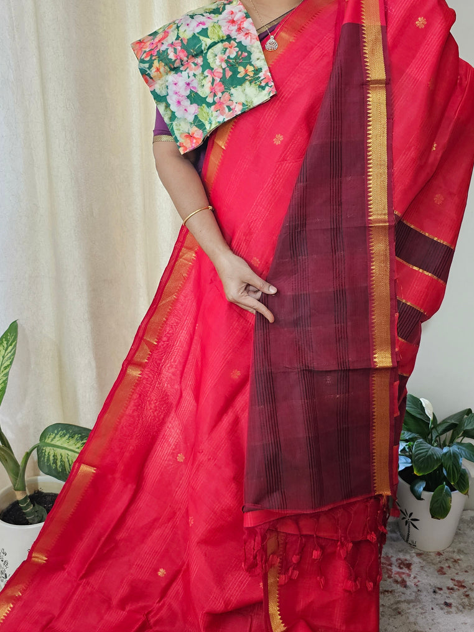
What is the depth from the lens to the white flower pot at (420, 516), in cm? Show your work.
Edge pixels: (398, 479), (442, 550)
Real size across the line of sight ≈ 20.5 cm
Size in pixels = √((442 - 398)² + (550 - 479)²) = 84 px
Focal length ≈ 700 px
Distance = focal length × real size / size in pixels = 700 × 20.5 / 84 = 170.8 cm
